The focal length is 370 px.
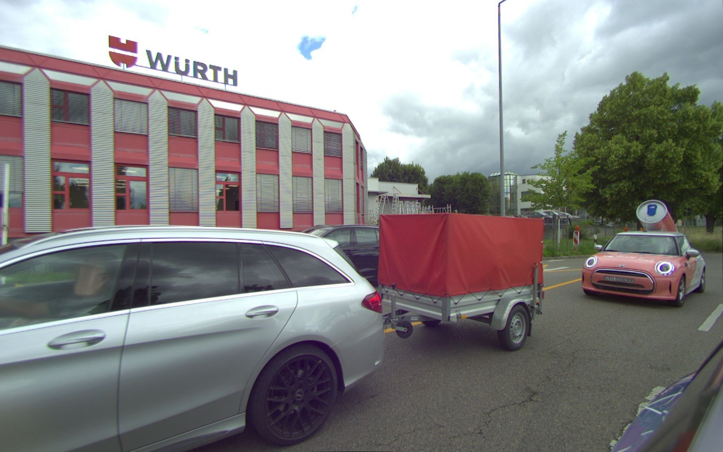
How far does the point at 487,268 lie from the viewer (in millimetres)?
4380

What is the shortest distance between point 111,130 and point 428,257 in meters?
17.2

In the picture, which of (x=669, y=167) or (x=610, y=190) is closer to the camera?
(x=669, y=167)

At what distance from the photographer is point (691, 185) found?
2284 cm

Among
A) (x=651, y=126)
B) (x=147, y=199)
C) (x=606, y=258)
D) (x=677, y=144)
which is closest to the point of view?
(x=606, y=258)

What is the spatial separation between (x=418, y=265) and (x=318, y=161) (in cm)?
1853

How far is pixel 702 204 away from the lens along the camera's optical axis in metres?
30.9

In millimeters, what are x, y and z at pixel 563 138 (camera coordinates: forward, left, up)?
(19862, -10986, 4280)

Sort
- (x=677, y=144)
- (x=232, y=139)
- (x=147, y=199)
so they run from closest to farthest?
(x=147, y=199) < (x=232, y=139) < (x=677, y=144)

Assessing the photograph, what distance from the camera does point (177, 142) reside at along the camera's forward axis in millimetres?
17946

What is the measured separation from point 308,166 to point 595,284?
16.8 m

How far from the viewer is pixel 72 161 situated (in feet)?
51.2

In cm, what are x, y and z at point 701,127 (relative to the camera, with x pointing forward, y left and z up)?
(2162, -1995, 522)

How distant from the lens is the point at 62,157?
15270 millimetres

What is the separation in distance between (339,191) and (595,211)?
704 inches

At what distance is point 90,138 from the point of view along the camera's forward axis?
15.9m

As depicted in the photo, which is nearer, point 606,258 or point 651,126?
point 606,258

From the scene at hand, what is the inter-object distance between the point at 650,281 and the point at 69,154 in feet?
64.6

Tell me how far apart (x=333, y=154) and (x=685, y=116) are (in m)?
20.7

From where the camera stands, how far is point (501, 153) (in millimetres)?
16706

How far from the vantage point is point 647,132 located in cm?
2290

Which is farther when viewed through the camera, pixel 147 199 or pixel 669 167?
pixel 669 167

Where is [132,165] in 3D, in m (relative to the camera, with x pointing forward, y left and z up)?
(16.85, 10.09, 2.45)
